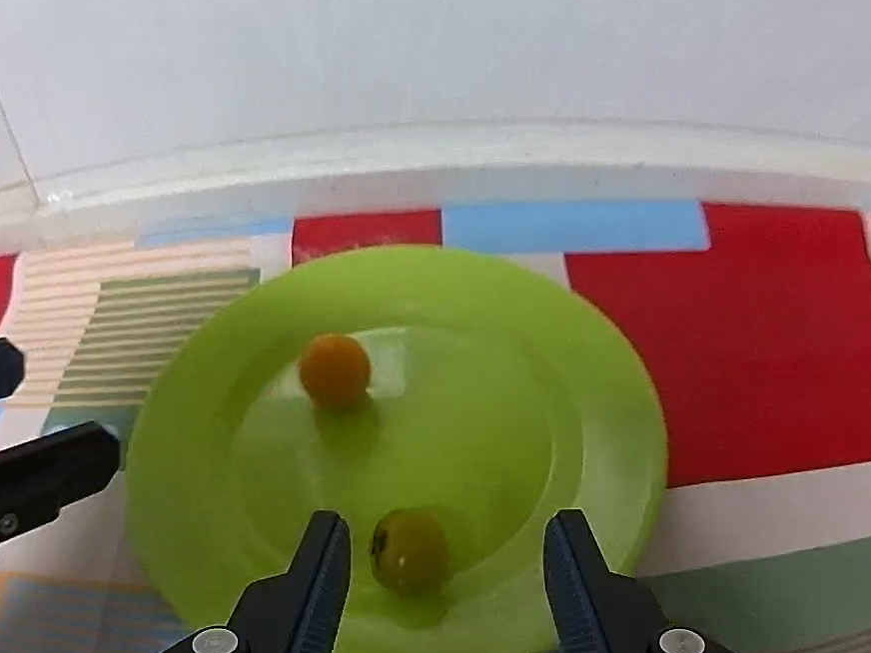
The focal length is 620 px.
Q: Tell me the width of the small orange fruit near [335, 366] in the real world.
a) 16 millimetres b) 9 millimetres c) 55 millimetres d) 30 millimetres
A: d)
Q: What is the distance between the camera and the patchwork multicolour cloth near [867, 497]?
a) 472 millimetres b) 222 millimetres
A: b)
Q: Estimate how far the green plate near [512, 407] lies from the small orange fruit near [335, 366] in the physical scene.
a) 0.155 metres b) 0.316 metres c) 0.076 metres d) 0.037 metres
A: c)
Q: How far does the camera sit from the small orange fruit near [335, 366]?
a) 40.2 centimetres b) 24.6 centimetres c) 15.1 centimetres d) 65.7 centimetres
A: b)
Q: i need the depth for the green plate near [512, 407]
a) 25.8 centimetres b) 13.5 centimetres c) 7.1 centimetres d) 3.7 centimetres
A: a)
